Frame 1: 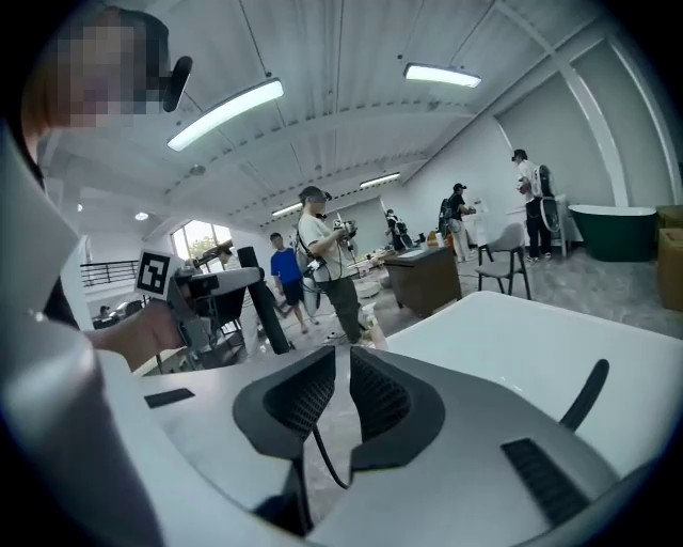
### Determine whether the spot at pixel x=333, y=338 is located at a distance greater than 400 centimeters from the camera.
no

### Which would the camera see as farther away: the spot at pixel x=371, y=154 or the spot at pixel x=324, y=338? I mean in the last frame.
the spot at pixel x=371, y=154

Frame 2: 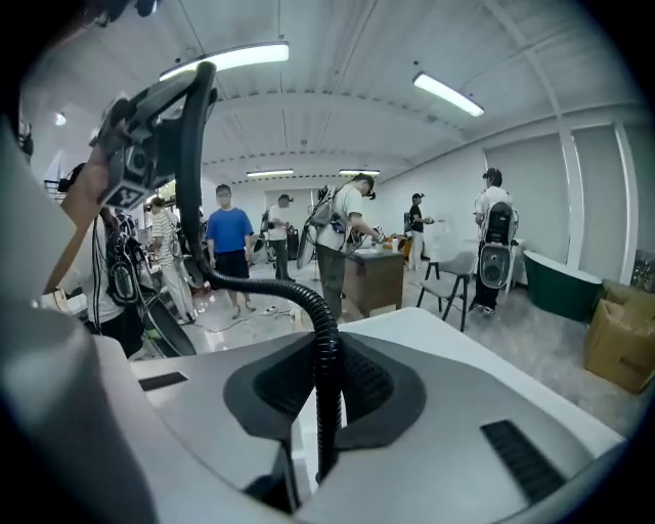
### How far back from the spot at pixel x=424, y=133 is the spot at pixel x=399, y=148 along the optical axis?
85 centimeters

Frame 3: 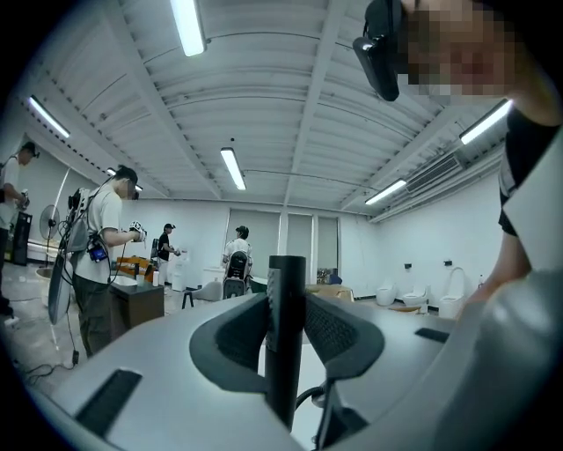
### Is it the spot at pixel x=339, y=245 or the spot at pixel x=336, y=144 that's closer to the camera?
the spot at pixel x=336, y=144

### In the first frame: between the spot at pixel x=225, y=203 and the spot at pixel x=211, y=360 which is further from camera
the spot at pixel x=225, y=203

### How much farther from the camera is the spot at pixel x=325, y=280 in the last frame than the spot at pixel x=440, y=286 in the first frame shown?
238 centimeters

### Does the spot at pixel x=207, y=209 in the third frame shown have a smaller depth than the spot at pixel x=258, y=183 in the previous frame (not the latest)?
yes

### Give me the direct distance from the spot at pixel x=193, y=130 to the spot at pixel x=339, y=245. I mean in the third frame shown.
461 centimeters

